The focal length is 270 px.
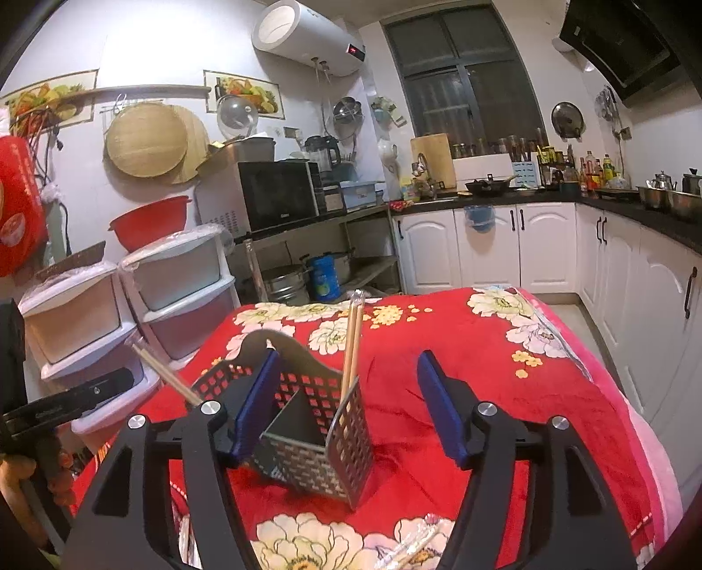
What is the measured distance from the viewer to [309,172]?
44.04 inches

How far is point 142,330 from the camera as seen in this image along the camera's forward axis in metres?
0.592

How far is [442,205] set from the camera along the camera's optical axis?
1591mm

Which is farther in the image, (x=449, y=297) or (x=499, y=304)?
(x=449, y=297)

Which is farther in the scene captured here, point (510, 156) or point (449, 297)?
point (510, 156)

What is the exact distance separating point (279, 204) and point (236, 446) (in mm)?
1005

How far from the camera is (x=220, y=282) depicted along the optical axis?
78.0 cm

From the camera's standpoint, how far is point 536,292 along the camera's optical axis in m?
1.456

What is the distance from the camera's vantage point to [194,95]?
898mm

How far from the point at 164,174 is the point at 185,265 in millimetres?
517

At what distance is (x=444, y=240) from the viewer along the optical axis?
1.658 m

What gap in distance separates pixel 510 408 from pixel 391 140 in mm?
2313

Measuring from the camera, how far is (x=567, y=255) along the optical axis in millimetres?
1261

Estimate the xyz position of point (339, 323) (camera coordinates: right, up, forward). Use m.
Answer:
(-0.019, -0.072, 0.550)

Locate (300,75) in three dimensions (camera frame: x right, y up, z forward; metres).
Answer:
(-0.351, 1.567, 1.498)

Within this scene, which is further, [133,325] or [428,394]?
[133,325]

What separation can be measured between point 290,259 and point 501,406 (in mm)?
1383

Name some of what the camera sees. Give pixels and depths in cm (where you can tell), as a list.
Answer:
- microwave (276, 197): 95.4 cm
- wall-mounted water heater (306, 39)
